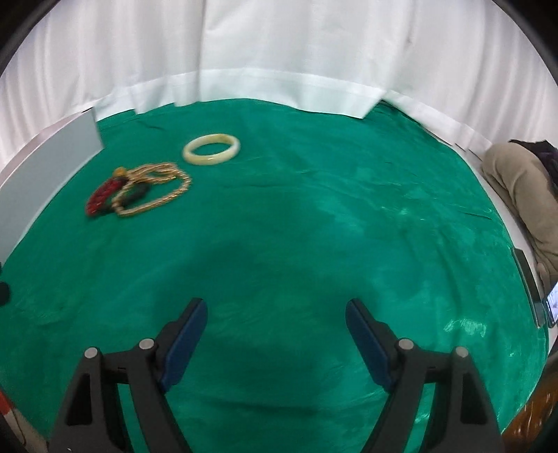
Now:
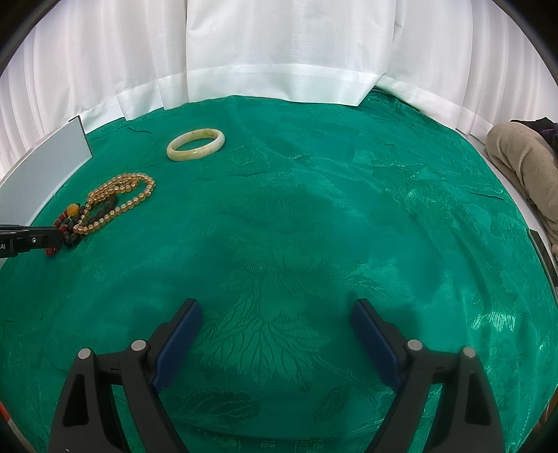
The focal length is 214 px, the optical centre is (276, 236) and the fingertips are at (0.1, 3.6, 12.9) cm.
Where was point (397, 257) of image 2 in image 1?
[385, 267]
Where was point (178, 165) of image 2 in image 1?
[195, 169]
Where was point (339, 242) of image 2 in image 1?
[338, 253]
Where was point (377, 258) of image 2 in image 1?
[368, 268]
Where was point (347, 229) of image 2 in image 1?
[346, 241]
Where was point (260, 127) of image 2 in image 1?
[272, 137]
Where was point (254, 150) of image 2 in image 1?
[269, 162]
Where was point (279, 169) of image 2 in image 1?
[290, 183]
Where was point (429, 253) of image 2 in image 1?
[412, 265]
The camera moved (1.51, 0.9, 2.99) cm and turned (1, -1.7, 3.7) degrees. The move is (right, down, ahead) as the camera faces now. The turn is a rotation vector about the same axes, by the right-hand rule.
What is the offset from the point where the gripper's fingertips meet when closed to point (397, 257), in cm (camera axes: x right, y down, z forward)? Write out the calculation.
In image 1: (385, 267)
Lens distortion: too large to triangulate
Depth ≈ 13.5 cm
Right of the camera ≈ 8.6 cm
Down from the camera ≈ 1.5 cm
Offset = (right, down, depth) - fingertips = (8.6, 1.5, 13.5) - (0.1, 3.6, 12.9) = (8.5, -2.1, 0.6) cm
Between the fingers? no
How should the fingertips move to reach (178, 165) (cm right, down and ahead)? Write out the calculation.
In image 1: (195, 169)
Lens distortion: too large to triangulate
Depth ≈ 21.8 cm
Right of the camera ≈ -11.3 cm
Down from the camera ≈ -8.3 cm
Offset = (right, down, depth) - fingertips = (-11.3, -8.3, 21.8) - (0.1, 3.6, 12.9) = (-11.4, -11.9, 8.9) cm
Between the fingers? no
